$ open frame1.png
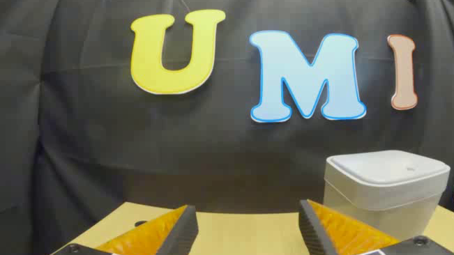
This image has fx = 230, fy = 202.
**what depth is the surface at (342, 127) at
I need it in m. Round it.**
0.47 m

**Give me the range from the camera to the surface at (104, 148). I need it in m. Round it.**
0.53 m

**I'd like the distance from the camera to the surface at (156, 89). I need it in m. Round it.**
0.50 m

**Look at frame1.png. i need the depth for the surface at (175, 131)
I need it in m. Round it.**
0.51 m

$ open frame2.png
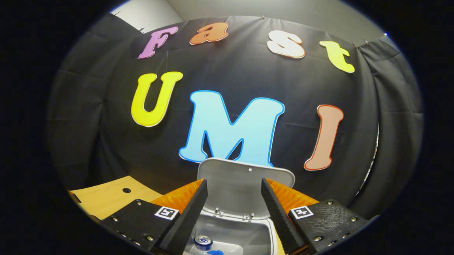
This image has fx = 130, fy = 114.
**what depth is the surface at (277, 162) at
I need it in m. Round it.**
0.39 m

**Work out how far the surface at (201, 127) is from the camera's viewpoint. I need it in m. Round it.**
0.43 m

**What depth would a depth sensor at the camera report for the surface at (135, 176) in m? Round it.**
0.53 m

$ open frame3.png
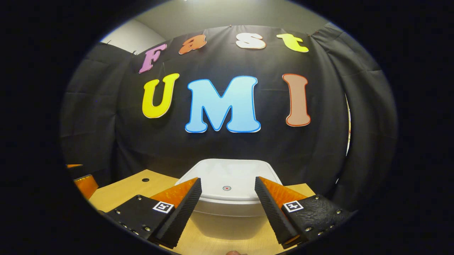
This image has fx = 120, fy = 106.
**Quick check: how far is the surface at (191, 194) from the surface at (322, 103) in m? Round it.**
0.67 m

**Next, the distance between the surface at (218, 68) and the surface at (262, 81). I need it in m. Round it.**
0.24 m

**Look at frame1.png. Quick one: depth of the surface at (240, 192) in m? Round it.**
0.52 m

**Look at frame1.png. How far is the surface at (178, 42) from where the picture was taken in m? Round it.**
0.49 m

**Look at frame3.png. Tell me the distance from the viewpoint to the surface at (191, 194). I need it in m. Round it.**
0.10 m

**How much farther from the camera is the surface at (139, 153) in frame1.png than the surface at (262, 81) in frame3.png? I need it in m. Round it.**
0.07 m

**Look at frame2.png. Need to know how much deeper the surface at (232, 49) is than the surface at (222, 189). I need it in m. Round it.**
0.21 m

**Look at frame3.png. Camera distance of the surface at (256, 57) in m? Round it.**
0.46 m

